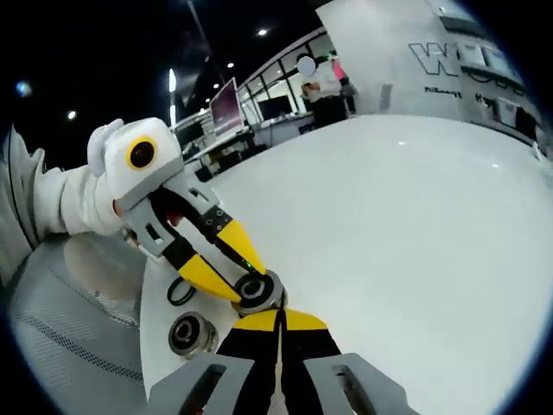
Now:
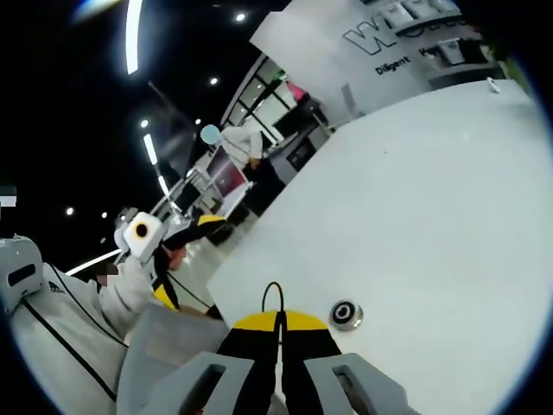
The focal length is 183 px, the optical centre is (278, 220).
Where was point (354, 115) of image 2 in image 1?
[384, 113]
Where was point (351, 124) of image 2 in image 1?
[377, 116]
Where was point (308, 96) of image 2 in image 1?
[346, 81]
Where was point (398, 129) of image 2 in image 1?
[425, 132]
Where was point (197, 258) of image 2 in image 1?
hidden
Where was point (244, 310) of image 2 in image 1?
hidden
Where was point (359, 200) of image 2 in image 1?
[351, 171]
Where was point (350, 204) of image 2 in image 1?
[338, 173]
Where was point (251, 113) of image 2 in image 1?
[285, 77]
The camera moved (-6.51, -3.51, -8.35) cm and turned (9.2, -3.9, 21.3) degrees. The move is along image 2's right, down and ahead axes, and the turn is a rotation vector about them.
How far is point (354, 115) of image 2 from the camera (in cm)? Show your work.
In image 1: (384, 113)
Lens distortion: too large to triangulate
Depth by eye: about 167.6 cm
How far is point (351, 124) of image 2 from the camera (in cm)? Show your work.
In image 1: (377, 116)
Lens distortion: too large to triangulate
Depth by eye: about 93.2 cm
